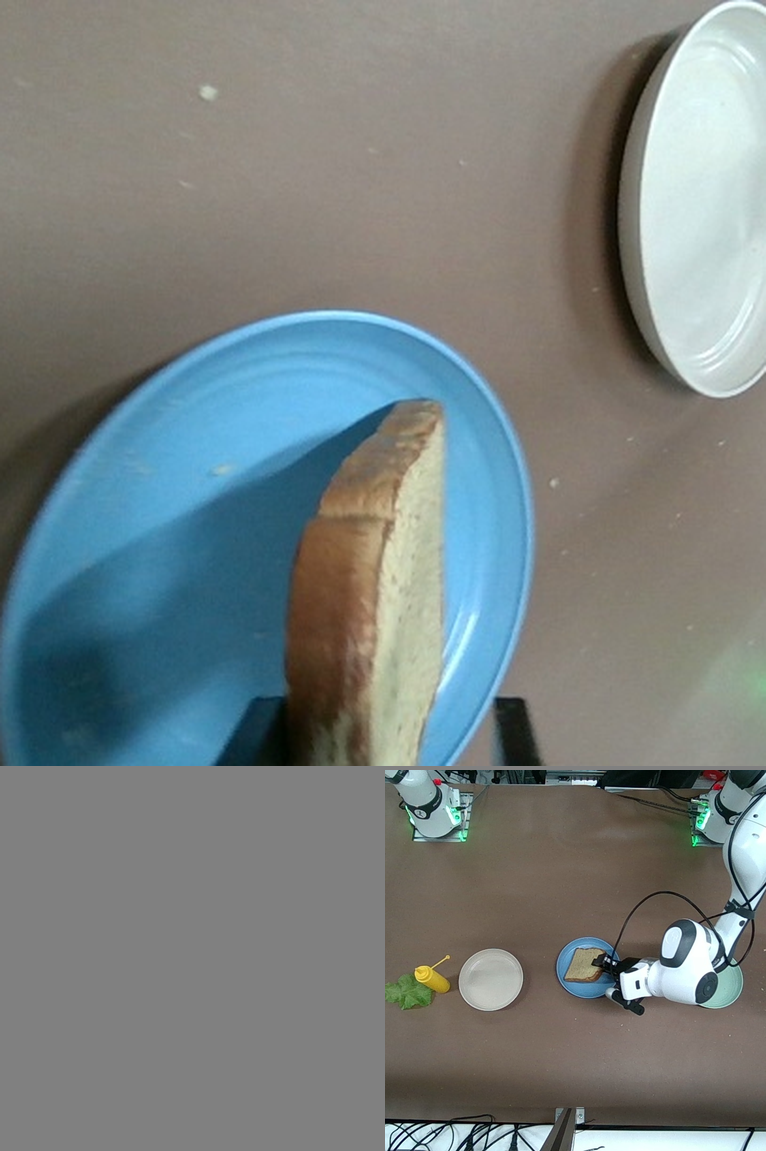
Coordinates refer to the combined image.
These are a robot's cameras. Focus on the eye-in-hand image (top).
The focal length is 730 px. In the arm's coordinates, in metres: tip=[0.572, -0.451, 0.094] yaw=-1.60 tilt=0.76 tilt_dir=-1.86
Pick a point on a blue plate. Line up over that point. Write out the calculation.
Blue plate: pixel (130, 622)
Going straight down, the gripper lands at: (378, 728)
Offset right in the picture ≈ -0.023 m
Offset up in the picture ≈ 0.001 m
Picture right, in the arm's axes = (cos(yaw), sin(yaw)) = (cos(-1.60), sin(-1.60)) = (-0.029, -1.000)
Picture up, in the arm's axes = (-sin(yaw), cos(yaw)) = (1.000, -0.029)
Move = offset right · picture right + offset up · picture up = -0.023 · (-0.029, -1.000) + 0.001 · (1.000, -0.029) = (0.002, 0.023) m
Target = tip + move = (0.572, -0.451) + (0.002, 0.023) = (0.574, -0.428) m
Distance to move = √(0.002² + 0.023²) = 0.023 m
Lined up before the move (within 0.02 m)? 0.023 ≥ 0.02, so no
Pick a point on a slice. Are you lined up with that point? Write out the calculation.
Slice: pixel (369, 643)
Going straight down, the gripper lands at: (378, 728)
Offset right in the picture ≈ -0.008 m
Offset up in the picture ≈ 0.029 m
Picture right, in the arm's axes = (cos(yaw), sin(yaw)) = (cos(-1.60), sin(-1.60)) = (-0.029, -1.000)
Picture up, in the arm's axes = (-sin(yaw), cos(yaw)) = (1.000, -0.029)
Move = offset right · picture right + offset up · picture up = -0.008 · (-0.029, -1.000) + 0.029 · (1.000, -0.029) = (0.029, 0.007) m
Target = tip + move = (0.572, -0.451) + (0.029, 0.007) = (0.601, -0.444) m
Distance to move = √(0.029² + 0.007²) = 0.030 m
Lined up (within 0.02 m)? 0.030 ≥ 0.02, so no
